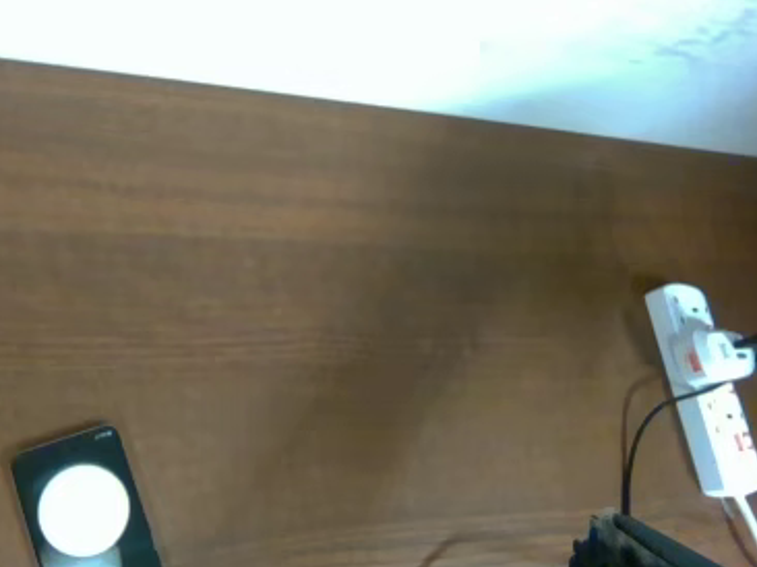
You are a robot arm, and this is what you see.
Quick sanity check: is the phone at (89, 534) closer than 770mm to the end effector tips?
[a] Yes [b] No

a

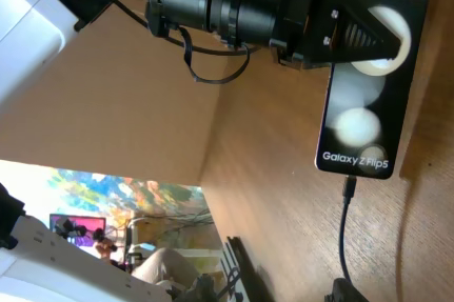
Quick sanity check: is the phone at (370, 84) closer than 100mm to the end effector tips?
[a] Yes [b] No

b

